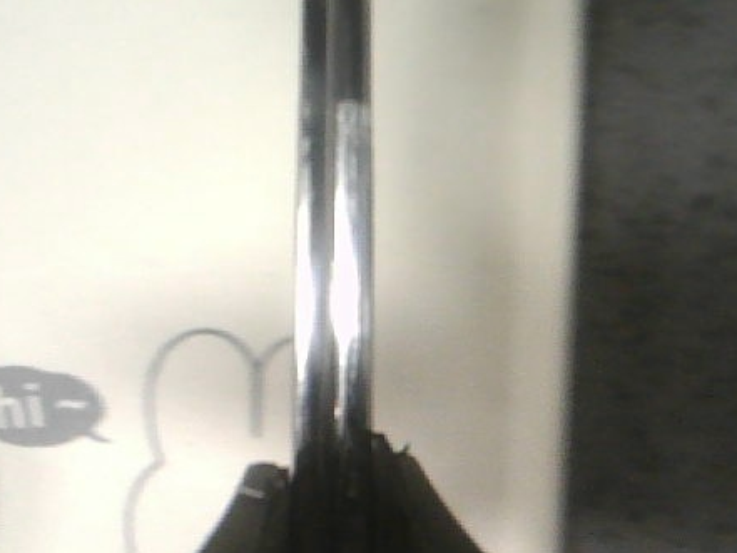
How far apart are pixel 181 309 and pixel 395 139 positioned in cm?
5.8

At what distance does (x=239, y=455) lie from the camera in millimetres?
178

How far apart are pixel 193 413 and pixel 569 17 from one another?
0.367 ft

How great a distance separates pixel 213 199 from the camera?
0.17 metres

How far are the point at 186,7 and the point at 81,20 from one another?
0.075 ft

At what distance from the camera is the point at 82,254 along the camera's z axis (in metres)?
0.18

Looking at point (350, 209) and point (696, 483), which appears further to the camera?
point (696, 483)

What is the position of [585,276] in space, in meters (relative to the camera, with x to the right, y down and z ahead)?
(0.044, 0.000, 0.171)

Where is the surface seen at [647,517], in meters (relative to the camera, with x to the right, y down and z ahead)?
(0.058, 0.050, 0.175)

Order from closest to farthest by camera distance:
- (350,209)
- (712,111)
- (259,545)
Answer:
(259,545) < (350,209) < (712,111)

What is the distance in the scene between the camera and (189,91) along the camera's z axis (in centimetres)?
17.2

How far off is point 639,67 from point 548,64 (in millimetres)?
18

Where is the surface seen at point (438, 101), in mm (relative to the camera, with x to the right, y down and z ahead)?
(14, -35, 168)

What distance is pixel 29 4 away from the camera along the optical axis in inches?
6.77

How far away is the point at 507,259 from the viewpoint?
0.558ft

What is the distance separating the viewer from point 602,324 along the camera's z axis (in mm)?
172

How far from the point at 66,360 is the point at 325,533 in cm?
9.1

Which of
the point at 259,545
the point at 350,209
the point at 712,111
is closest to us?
the point at 259,545

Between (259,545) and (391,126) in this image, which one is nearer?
(259,545)

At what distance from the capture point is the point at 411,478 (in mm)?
106

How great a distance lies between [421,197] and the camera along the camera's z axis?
0.17 metres

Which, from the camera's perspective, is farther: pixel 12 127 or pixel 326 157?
pixel 12 127
